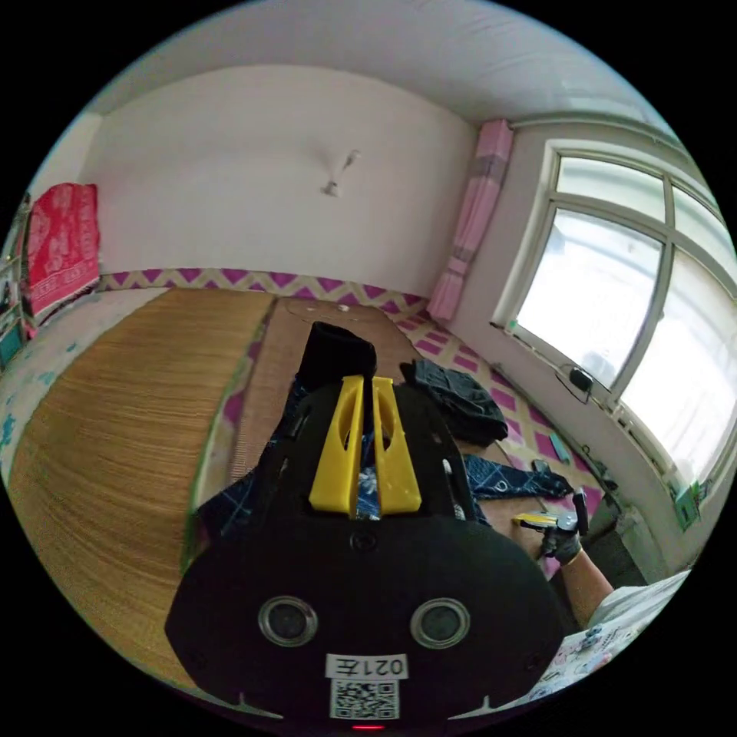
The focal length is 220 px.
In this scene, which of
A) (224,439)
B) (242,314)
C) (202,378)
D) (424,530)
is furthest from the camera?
(242,314)

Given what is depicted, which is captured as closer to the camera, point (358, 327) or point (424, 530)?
point (424, 530)

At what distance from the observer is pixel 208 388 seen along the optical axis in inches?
29.38

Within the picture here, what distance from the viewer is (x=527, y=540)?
20.29 inches

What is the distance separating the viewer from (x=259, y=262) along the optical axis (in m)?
1.816

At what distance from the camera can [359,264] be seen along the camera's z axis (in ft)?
7.159

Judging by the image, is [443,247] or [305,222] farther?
[443,247]

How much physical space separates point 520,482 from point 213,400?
129.3 centimetres

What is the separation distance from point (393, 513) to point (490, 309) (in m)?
2.368

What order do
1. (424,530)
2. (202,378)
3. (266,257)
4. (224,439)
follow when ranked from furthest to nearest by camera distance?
(266,257)
(202,378)
(224,439)
(424,530)

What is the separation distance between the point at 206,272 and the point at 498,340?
2.990m

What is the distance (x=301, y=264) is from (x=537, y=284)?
2364mm

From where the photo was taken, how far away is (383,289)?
8.037ft

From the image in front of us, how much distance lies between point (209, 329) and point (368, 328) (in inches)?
48.70

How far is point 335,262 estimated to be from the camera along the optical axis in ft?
6.875

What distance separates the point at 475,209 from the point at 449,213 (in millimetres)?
358

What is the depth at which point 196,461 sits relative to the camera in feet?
1.643

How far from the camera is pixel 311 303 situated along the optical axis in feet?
6.578

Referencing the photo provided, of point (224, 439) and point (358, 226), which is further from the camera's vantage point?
point (358, 226)

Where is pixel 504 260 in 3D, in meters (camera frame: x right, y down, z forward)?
(1.338, -1.151, 1.741)

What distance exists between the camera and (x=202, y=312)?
1.262 m

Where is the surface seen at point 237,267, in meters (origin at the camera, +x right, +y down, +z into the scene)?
(-1.330, -1.079, 1.756)

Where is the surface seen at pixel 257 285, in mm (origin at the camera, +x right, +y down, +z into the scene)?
(-1168, -925, 1939)
